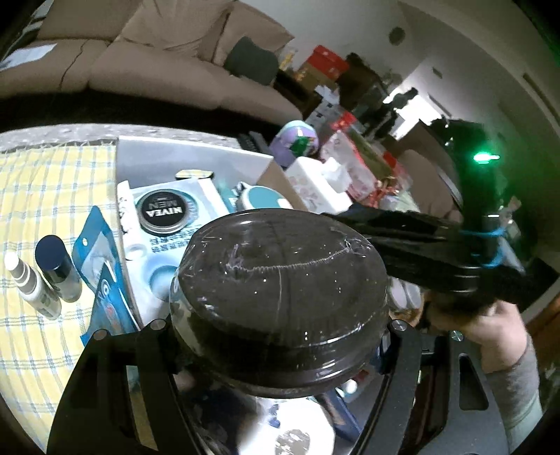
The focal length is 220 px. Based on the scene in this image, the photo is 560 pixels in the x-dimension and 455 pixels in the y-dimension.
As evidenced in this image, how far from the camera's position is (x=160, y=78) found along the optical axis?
23.54 inches

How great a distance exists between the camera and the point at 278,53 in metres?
1.201

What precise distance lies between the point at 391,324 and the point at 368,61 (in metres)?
2.924

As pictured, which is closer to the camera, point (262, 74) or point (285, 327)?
point (285, 327)

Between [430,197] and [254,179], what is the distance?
4.887ft

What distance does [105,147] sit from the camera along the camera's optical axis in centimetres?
27.2

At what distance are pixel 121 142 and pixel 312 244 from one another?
233 millimetres

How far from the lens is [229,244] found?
3.64 inches

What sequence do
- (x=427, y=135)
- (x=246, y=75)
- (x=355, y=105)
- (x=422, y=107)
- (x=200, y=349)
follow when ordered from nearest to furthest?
1. (x=200, y=349)
2. (x=246, y=75)
3. (x=427, y=135)
4. (x=355, y=105)
5. (x=422, y=107)

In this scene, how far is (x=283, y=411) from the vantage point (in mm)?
124

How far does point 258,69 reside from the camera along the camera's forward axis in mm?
1129

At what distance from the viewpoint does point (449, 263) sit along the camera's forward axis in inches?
3.62

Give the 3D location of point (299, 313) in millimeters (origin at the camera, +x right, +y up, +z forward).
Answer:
(7, -29, 68)

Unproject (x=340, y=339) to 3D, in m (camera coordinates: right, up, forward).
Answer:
(0.020, -0.037, 0.062)

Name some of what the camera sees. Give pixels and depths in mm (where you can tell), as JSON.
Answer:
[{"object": "blue blister pack", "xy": [101, 265], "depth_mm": 133}, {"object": "dark lid", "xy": [280, 297], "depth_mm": 72}, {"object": "open box", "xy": [189, 156], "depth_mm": 264}, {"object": "Nivea tin", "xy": [165, 214], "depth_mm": 203}, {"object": "yellow checked cloth", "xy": [46, 196]}]

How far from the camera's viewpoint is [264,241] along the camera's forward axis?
0.311 feet

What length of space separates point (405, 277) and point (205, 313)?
0.112m

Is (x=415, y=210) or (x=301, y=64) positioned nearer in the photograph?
(x=415, y=210)
